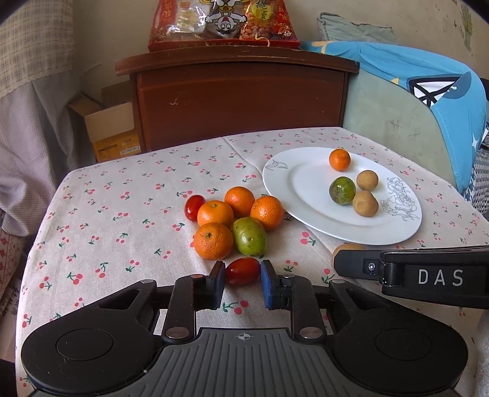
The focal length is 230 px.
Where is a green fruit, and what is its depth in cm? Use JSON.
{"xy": [250, 236], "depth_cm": 17.5}
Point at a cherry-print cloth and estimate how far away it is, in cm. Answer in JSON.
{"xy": [122, 214], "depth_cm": 22.3}
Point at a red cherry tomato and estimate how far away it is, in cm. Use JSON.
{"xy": [242, 271], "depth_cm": 14.9}
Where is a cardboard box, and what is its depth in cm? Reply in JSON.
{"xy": [110, 128], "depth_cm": 43.1}
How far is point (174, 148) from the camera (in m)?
0.349
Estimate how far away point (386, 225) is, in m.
0.201
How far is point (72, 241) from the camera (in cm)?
18.6
